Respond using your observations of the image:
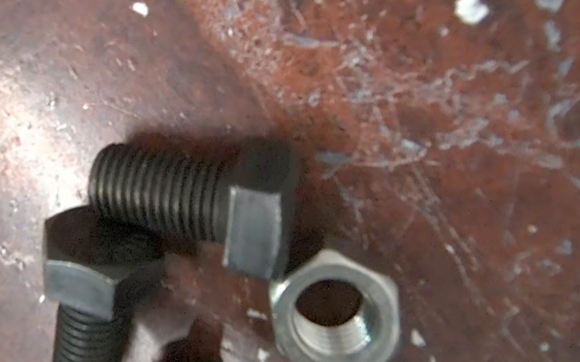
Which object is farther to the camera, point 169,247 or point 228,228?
point 169,247

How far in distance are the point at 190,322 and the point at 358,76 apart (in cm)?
6.4

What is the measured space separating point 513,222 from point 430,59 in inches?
1.36

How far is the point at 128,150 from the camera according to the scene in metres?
0.094

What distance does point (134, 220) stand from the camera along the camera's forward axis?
0.305 feet

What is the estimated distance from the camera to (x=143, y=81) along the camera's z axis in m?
0.101

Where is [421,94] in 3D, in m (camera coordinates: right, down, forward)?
(0.025, -0.017, 0.104)

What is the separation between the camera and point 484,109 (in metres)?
0.105

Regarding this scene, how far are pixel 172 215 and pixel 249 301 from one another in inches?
1.27

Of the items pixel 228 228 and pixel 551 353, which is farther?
pixel 551 353

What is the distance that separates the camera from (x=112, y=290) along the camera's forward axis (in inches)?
3.39

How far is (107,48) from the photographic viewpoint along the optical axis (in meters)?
0.099

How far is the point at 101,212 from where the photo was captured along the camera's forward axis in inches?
3.68

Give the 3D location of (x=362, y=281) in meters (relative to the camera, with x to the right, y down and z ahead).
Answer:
(0.012, 0.017, 0.099)

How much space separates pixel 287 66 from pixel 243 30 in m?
0.012

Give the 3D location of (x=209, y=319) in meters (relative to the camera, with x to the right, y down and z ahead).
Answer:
(-0.019, 0.030, 0.115)

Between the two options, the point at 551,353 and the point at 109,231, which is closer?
the point at 109,231

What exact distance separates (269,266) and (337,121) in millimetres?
34

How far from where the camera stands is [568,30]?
0.336 feet

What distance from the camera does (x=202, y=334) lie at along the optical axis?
4.55 inches
